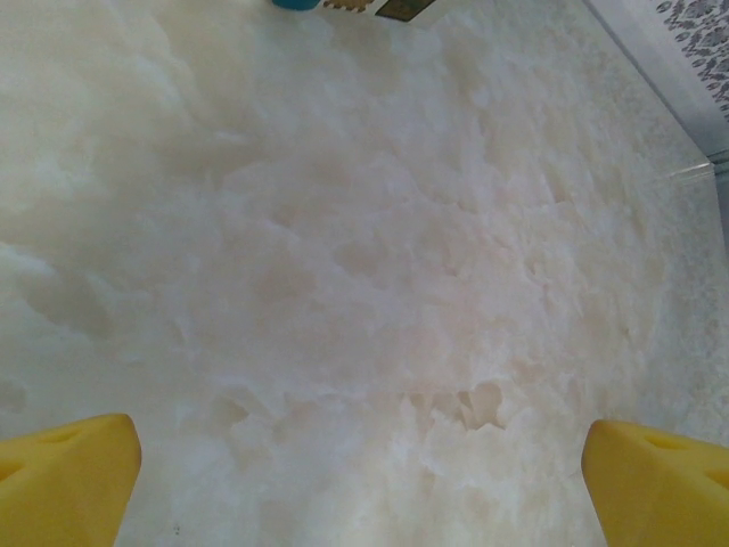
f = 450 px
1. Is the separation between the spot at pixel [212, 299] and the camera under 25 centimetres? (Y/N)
Y
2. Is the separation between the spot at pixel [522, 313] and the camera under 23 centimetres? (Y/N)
N
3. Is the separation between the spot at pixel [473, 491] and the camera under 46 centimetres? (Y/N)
Y
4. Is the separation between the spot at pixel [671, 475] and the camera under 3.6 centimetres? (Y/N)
N
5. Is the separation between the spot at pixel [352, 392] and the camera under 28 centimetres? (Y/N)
Y
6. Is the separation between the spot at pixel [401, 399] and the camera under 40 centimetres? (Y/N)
Y
